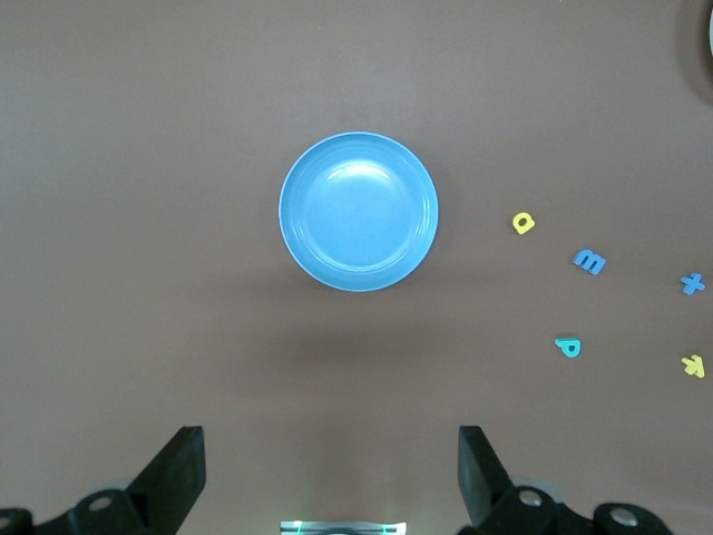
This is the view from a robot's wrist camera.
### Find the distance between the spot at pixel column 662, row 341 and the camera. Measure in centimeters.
59.6 cm

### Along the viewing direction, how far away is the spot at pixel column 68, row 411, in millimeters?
627 mm

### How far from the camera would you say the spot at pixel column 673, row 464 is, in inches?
25.1 in

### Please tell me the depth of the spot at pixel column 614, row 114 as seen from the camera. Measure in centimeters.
53.1 cm

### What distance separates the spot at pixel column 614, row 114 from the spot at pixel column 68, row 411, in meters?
0.849 m

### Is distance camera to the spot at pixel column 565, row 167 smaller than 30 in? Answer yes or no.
yes

